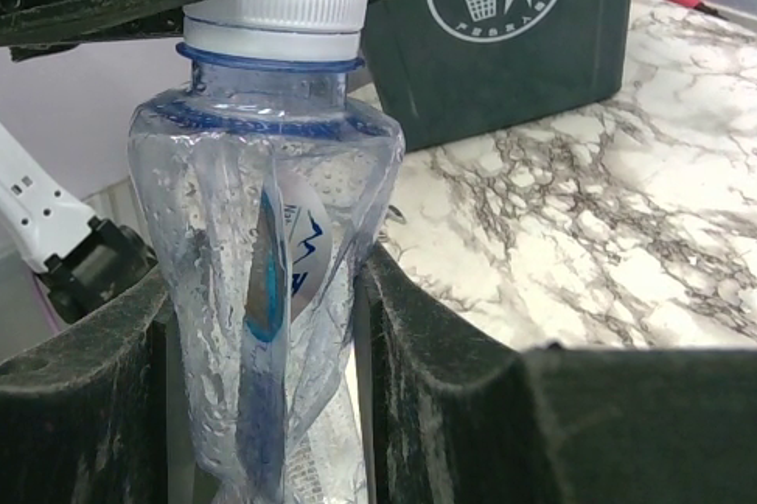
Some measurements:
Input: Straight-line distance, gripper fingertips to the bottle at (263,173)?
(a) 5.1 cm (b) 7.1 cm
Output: a
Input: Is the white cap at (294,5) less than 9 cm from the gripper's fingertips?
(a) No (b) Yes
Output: b
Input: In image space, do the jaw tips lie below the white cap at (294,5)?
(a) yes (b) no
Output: a
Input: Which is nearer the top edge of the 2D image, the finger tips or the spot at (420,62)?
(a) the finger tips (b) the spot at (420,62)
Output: b
